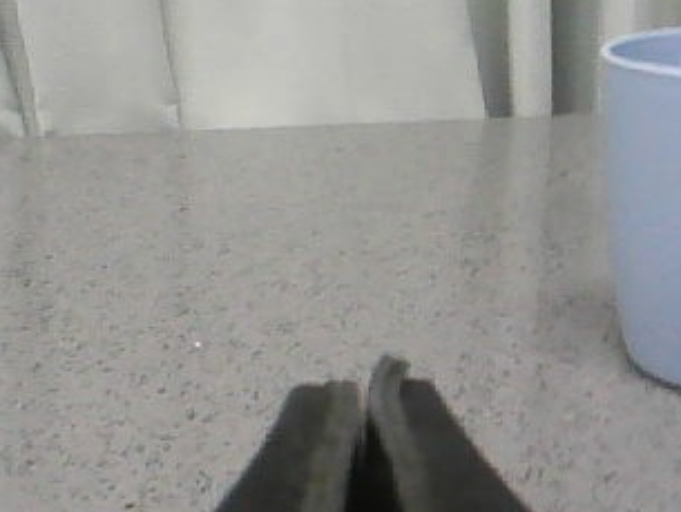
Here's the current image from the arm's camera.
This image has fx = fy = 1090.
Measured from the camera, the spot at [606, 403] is 0.350 meters away.
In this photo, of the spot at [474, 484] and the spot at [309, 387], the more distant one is the spot at [309, 387].
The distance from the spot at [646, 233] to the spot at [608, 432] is 0.062 meters.
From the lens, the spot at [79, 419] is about 0.353 meters away.
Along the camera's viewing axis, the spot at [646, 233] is 0.338 meters out.
